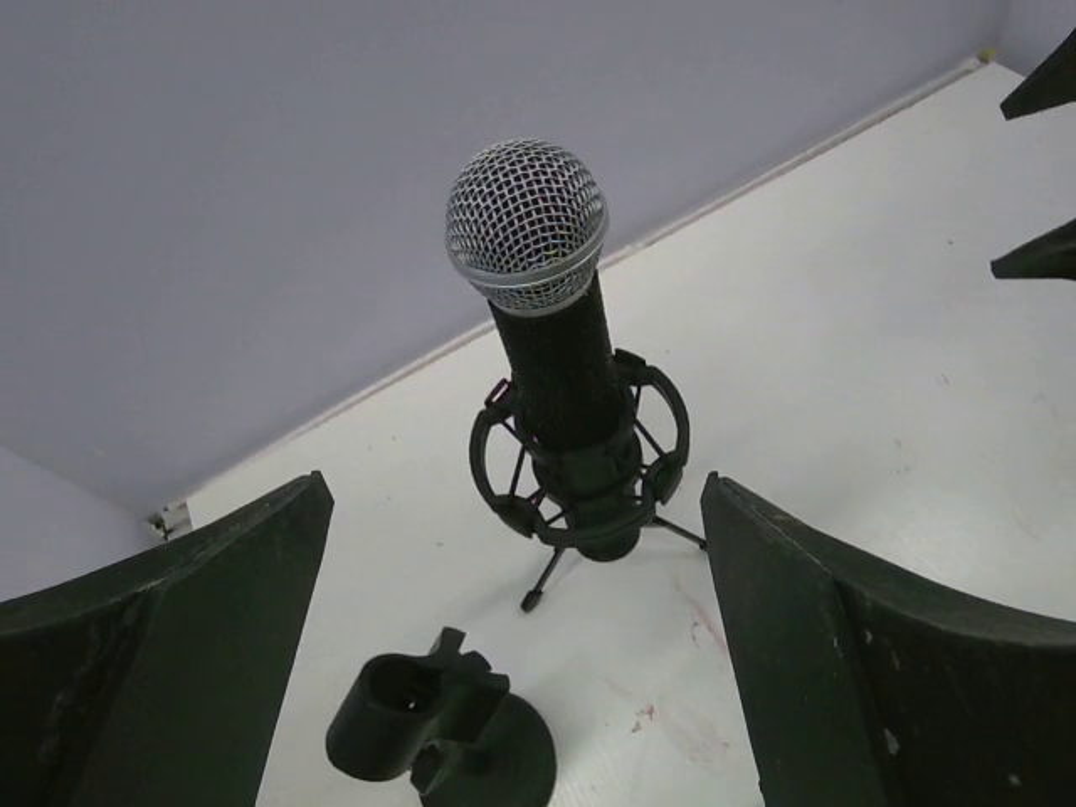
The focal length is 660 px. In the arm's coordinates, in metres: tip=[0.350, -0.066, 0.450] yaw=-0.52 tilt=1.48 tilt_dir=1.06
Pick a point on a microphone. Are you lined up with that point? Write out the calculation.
Microphone: pixel (528, 217)
Spot straight below the gripper: (637, 751)
Error right in the picture ≈ 0.004 m
Error up in the picture ≈ 0.085 m
Picture right, in the arm's axes = (cos(yaw), sin(yaw)) = (cos(-0.52), sin(-0.52)) = (0.868, -0.497)
Picture up, in the arm's axes = (-sin(yaw), cos(yaw)) = (0.497, 0.868)
Move = error right × picture right + error up × picture up = 0.004 × (0.868, -0.497) + 0.085 × (0.497, 0.868) = (0.046, 0.072) m
New position = tip + move = (0.350, -0.066) + (0.046, 0.072) = (0.396, 0.006) m
Length of the move = √(0.046² + 0.072²) = 0.085 m
Lined up (within 0.02 m)? 0.085 ≥ 0.02, so no
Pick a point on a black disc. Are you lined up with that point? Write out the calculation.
Black disc: pixel (516, 777)
Spot straight below the gripper: (637, 751)
Error right in the picture ≈ -0.090 m
Error up in the picture ≈ -0.017 m
Picture right, in the arm's axes = (cos(yaw), sin(yaw)) = (cos(-0.52), sin(-0.52)) = (0.868, -0.497)
Picture up, in the arm's axes = (-sin(yaw), cos(yaw)) = (0.497, 0.868)
Move = error right × picture right + error up × picture up = -0.090 × (0.868, -0.497) + (-0.017) × (0.497, 0.868) = (-0.087, 0.030) m
New position = tip + move = (0.350, -0.066) + (-0.087, 0.030) = (0.263, -0.036) m
Length of the move = √((-0.087)² + 0.030²) = 0.092 m
Lined up (within 0.02 m)? 0.092 ≥ 0.02, so no
